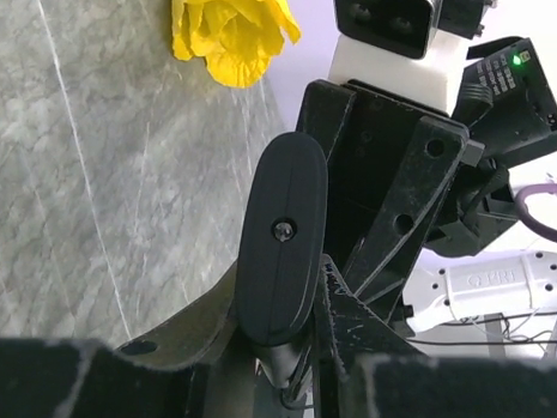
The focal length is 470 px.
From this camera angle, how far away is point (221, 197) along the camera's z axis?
18.56 inches

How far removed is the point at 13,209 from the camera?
0.809ft

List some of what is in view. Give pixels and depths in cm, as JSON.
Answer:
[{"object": "black remote", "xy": [282, 235], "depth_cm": 9.2}]

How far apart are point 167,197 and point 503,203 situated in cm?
25.4

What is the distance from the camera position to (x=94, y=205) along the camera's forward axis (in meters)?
0.30

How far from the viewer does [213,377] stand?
0.06 m

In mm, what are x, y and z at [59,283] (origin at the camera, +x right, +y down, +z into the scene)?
(-121, 41, 266)

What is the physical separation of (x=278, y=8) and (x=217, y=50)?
0.09 m

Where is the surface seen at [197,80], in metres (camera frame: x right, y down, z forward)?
(-0.080, -0.127, 0.468)

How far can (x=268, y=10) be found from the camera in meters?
0.44

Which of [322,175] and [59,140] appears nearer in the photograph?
[322,175]

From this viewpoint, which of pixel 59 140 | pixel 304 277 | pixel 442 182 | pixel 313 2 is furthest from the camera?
pixel 313 2

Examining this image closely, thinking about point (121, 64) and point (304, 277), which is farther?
point (121, 64)

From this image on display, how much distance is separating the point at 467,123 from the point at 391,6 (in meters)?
0.10

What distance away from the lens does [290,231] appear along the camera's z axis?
0.300 feet

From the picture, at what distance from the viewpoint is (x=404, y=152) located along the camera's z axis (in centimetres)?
19.9

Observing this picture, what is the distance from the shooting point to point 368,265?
0.611 ft

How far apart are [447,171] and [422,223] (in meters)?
0.03
